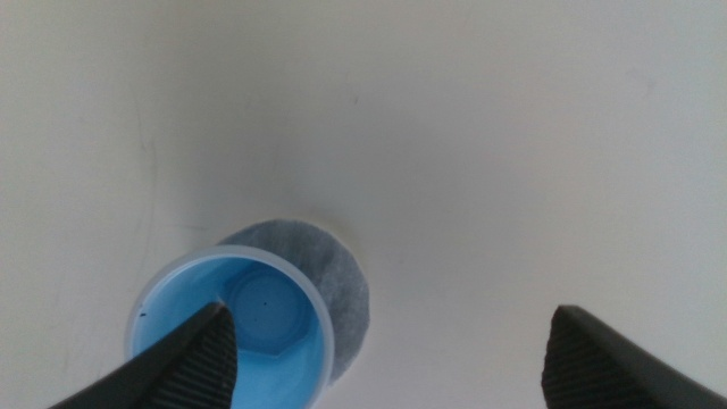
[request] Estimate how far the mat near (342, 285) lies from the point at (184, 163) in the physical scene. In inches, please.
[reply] approx. 4.1 in
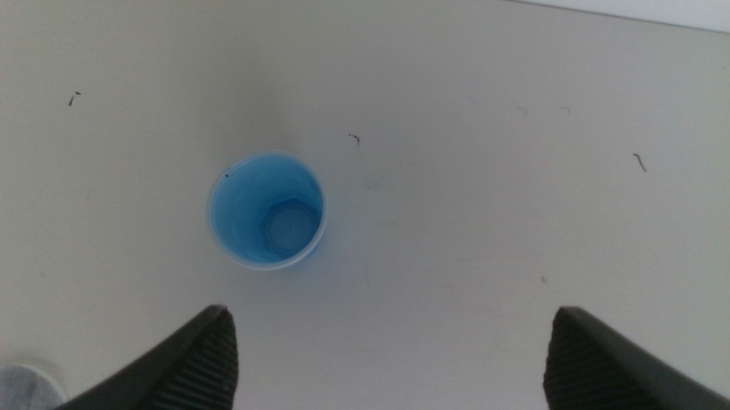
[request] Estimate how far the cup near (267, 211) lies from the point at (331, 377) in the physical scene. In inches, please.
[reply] approx. 5.0 in
